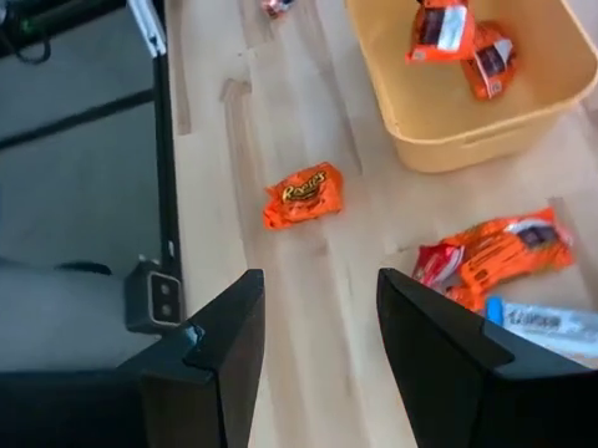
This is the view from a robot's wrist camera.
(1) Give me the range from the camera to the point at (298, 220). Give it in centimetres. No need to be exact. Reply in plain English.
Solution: Close to 36 cm.
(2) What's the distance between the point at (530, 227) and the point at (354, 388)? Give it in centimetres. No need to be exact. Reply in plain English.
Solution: Around 18 cm, point to point.
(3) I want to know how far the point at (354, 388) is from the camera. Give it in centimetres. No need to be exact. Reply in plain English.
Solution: 31 cm or so.
